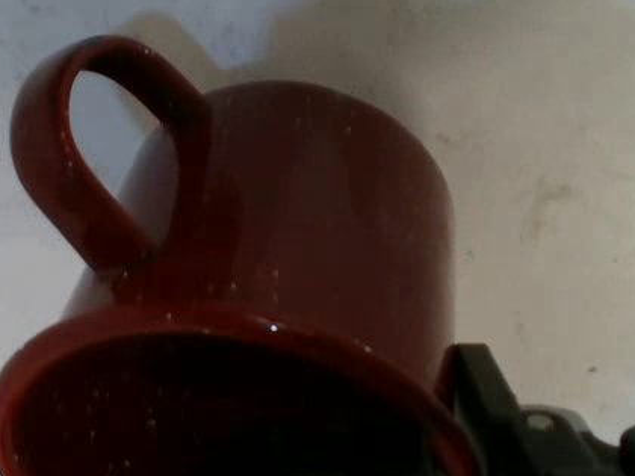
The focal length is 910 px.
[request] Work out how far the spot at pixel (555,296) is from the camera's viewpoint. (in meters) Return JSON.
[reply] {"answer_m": 0.287}
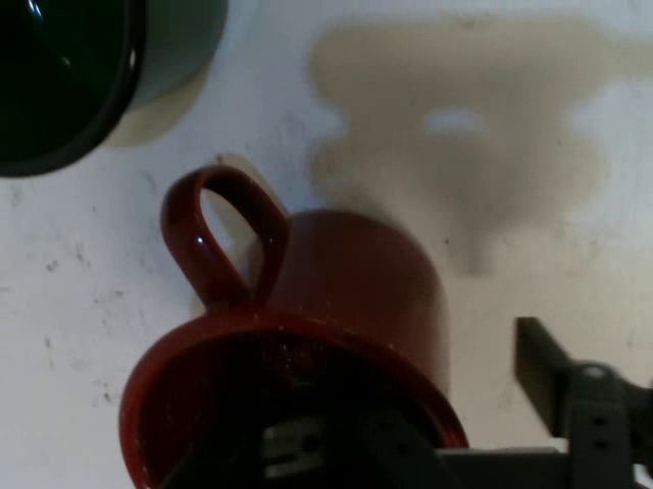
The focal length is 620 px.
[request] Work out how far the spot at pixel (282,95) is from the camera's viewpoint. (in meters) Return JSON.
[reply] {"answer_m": 0.232}
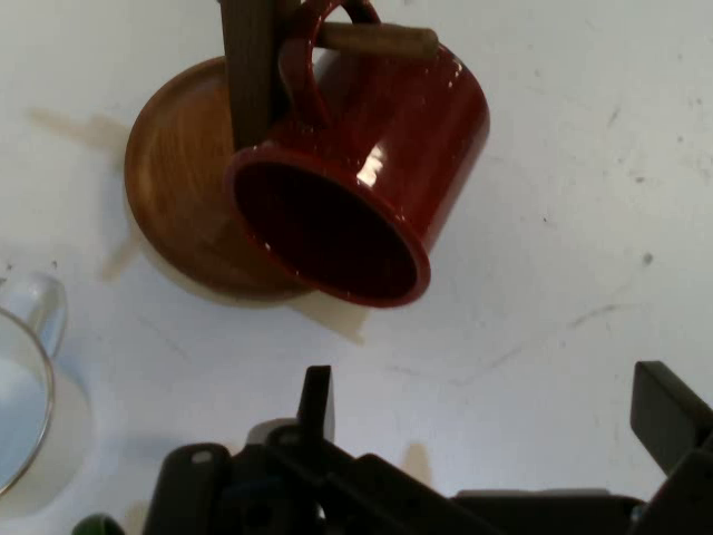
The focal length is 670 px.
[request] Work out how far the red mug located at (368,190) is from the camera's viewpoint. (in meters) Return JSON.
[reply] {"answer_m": 0.248}
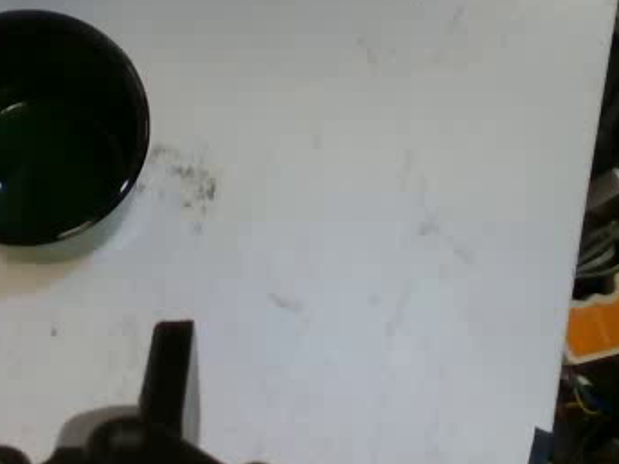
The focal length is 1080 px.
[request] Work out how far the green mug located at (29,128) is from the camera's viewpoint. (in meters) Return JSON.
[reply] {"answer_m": 0.480}
